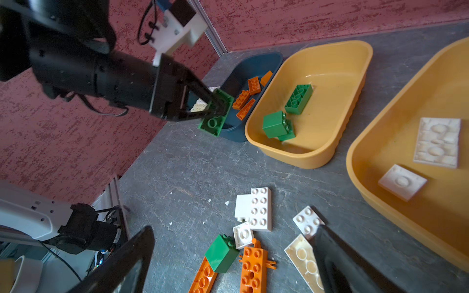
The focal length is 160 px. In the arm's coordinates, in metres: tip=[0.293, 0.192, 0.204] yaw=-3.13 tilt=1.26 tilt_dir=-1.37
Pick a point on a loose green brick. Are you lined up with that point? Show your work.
Loose green brick: pixel (222, 253)
Spot straight below the gripper: (302, 274)
Gap right in the image: about -0.114 m
Gap up in the image: about 0.029 m
Image right, in the arm's axes = (cos(yaw), sin(yaw)) = (cos(-3.13), sin(-3.13)) = (-1.000, -0.012)
Image up, in the arm's axes = (-sin(yaw), cos(yaw)) = (0.012, -1.000)
Move = gap right * image right + gap up * image up = -0.114 * (-1.000, -0.012) + 0.029 * (0.012, -1.000) = (0.114, -0.028) m
New position = tip + move = (0.293, 0.192) + (0.114, -0.028) = (0.407, 0.164) m
Length of the move = sqrt(0.114^2 + (-0.028)^2) = 0.117 m
Lined up (within 0.02 m)? 0.117 >= 0.02, so no
